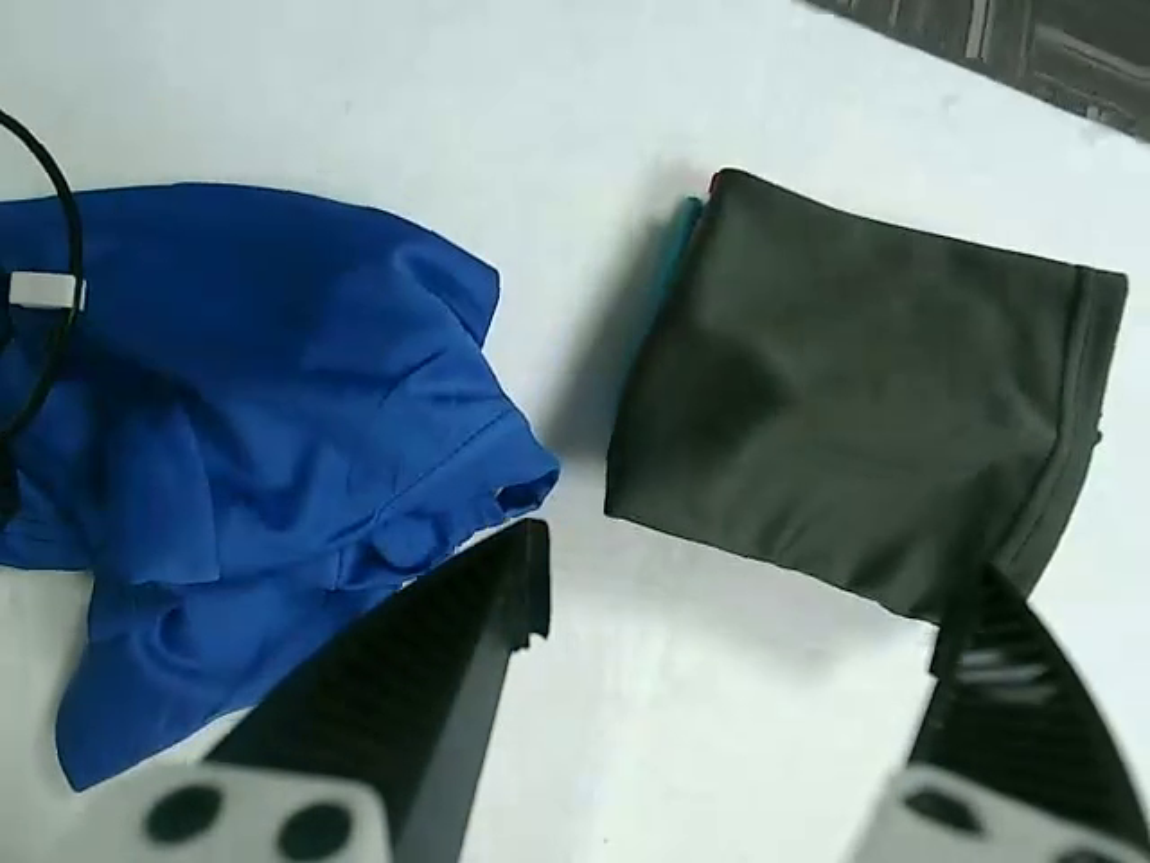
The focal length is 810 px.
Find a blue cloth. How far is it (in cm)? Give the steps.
Location: (277, 427)
Endpoints: (20, 510), (484, 363)
Size in pixels = sqrt((484 - 20)^2 + (510 - 363)^2) = 487 px
True size: about 17.1 cm
Depth = focal length * true size / size in pixels = 810 * 17.1 / 487 = 28.4 cm
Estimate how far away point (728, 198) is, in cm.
32.5
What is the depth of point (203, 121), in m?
0.330
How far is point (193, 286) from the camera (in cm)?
30.0
